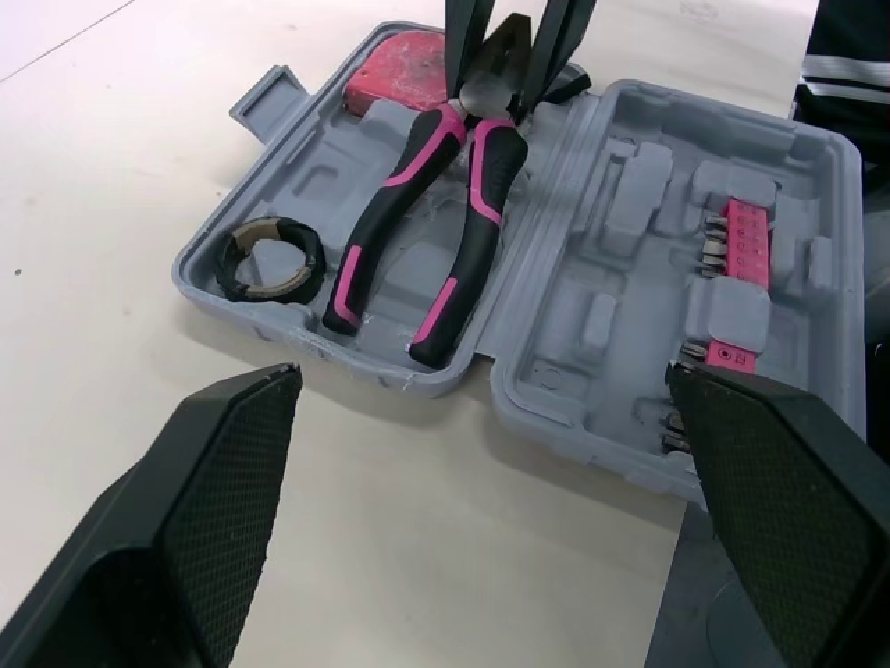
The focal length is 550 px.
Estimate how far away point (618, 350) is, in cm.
19.4
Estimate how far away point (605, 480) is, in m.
0.17
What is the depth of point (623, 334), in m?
0.20
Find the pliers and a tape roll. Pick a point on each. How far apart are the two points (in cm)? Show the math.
Pliers: pixel (473, 210), depth ~ 20.7 cm
Tape roll: pixel (232, 267), depth ~ 21.3 cm
Gap in the image plane ~ 9.6 cm
Depth gap = 21.3 - 20.7 = 0.6 cm
Distance = sqrt(gap in the image plane**2 + depth gap**2) = sqrt(9.6**2 + 0.6**2) = 9.6 cm
